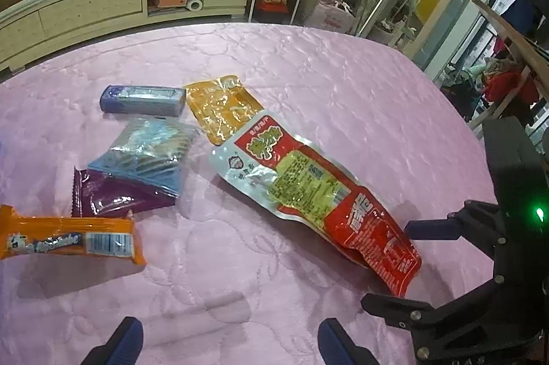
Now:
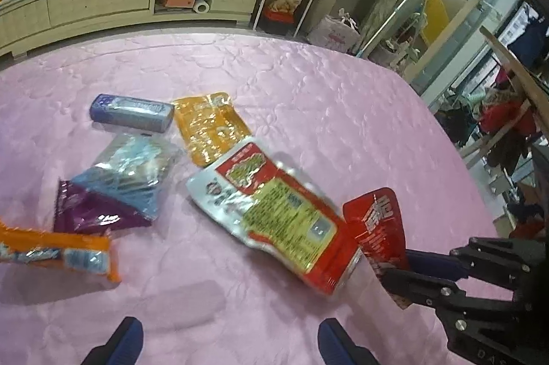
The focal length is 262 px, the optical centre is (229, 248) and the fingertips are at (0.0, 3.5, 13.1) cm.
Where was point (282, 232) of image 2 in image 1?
[309, 203]
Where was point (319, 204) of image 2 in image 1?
[339, 175]
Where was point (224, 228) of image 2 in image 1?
[252, 201]
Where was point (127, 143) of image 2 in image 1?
[142, 126]
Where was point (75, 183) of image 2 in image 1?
[92, 170]
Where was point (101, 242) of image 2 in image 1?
[124, 224]
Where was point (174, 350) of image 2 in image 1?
[207, 331]
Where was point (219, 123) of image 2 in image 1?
[232, 103]
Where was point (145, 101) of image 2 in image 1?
[156, 88]
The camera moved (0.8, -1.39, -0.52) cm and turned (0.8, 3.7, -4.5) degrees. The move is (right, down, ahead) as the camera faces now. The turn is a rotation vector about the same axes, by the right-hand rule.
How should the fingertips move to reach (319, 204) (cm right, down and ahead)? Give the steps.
Match in image 1: (339, 175)
Lens distortion: too large to triangulate
Estimated depth ≈ 20.5 cm
Right of the camera ≈ 7.4 cm
Down from the camera ≈ -3.7 cm
From the fingertips = (right, down, depth) − fingertips = (7.4, -3.7, 20.5) − (0.0, 3.5, 13.1) = (7.4, -7.2, 7.4) cm
Between the fingers? no
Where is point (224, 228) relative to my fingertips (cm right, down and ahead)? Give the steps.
Match in image 1: (252, 201)
Lens distortion: small
Corrected for the turn = (252, 201) rotated by (-0.8, -3.7, 4.5) degrees = (238, 206)
Shift in y = 206 − 228 = -22 px
Pixels from centre = 206 − 248 = -42 px
Depth = (focal length × move down − pixels from centre × move ahead) ÷ shift = (262 × (-1.39) − (-42) × (-0.52)) ÷ (-22) = (-364.18 − 21.84) ÷ (-22) = -386.02 ÷ (-22) = 17.5 cm
Right of the camera = (x − centre x) × depth ÷ focal length = (224 − 229) × 17.5 ÷ 262 = -0.3 cm
Down from the camera = (y − centre y) × depth ÷ focal length = (228 − 248) × 17.5 ÷ 262 = -1.3 cm
From the fingertips = (right, down, depth) − fingertips = (-0.3, -1.3, 17.5) − (0.0, 3.5, 13.1) = (-0.3, -4.8, 4.4) cm
Between the fingers? no
